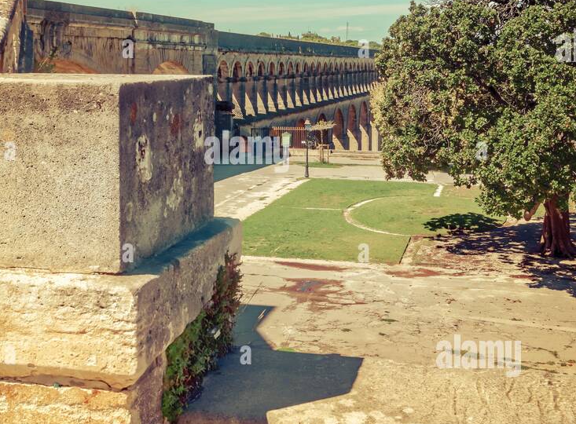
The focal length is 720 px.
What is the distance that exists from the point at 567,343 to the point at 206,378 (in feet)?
23.0

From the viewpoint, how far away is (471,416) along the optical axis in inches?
103

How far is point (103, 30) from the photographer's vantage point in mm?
17168

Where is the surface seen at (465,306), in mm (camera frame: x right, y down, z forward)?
(2425, 1295, 10110)

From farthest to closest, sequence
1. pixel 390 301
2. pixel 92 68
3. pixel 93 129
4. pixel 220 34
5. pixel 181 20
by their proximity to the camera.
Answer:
pixel 220 34
pixel 181 20
pixel 92 68
pixel 390 301
pixel 93 129

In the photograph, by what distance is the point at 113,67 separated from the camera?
58.0 feet

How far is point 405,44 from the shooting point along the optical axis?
1280 centimetres

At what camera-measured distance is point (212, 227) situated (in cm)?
319

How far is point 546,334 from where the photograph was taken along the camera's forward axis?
30.1 ft

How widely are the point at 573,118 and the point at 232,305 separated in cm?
891

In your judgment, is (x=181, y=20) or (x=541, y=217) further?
(x=181, y=20)

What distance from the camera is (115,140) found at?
226cm

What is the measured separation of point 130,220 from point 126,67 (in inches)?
676

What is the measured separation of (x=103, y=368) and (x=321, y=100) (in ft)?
154

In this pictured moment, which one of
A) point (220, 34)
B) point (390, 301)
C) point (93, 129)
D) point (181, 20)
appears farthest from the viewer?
point (220, 34)

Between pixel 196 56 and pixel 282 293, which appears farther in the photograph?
pixel 196 56

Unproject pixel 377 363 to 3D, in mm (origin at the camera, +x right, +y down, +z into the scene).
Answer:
(388, 660, 3205)

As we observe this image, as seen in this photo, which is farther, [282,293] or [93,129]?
[282,293]

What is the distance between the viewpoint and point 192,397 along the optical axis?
281 centimetres

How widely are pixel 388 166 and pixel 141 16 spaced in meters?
9.21

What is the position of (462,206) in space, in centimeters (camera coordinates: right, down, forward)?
(434, -13, 1833)

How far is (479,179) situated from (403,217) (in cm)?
541

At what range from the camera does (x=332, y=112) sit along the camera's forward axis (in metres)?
51.2
